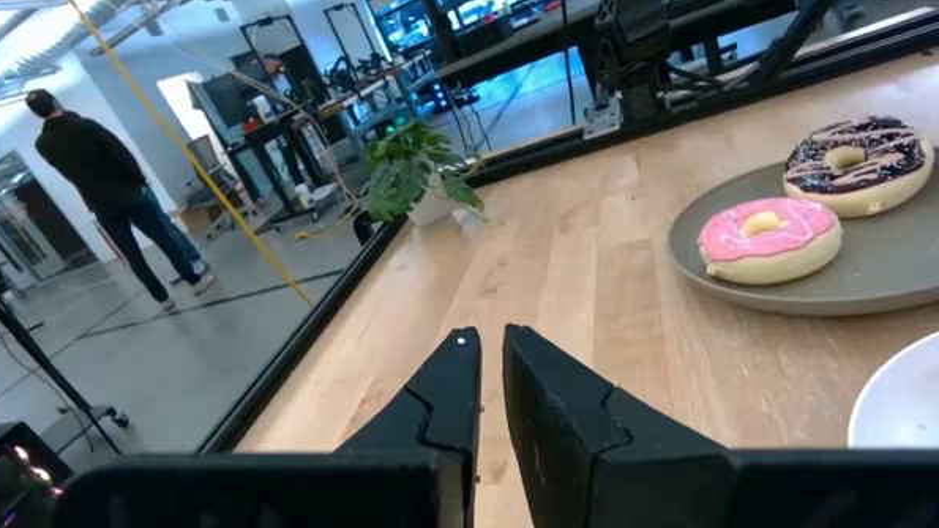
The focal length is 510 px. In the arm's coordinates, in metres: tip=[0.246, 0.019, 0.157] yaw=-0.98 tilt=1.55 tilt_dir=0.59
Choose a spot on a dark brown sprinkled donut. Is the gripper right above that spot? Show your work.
Dark brown sprinkled donut: pixel (856, 161)
Going straight down, the gripper lands: below the image
Error right in the image ≈ 0.265 m
Error up in the image ≈ 0.267 m
Image right, in the arm's axes = (cos(yaw), sin(yaw)) = (cos(-0.98), sin(-0.98)) = (0.557, -0.830)
Image up, in the arm's axes = (-sin(yaw), cos(yaw)) = (0.830, 0.557)
Move = error right × image right + error up × image up = 0.265 × (0.557, -0.830) + 0.267 × (0.830, 0.557) = (0.369, -0.071) m
Goal = tip + move = (0.246, 0.019) + (0.369, -0.071) = (0.615, -0.052) m
Length of the move = √(0.369² + (-0.071)²) = 0.376 m
Lined up (within 0.02 m)? 0.376 ≥ 0.02, so no
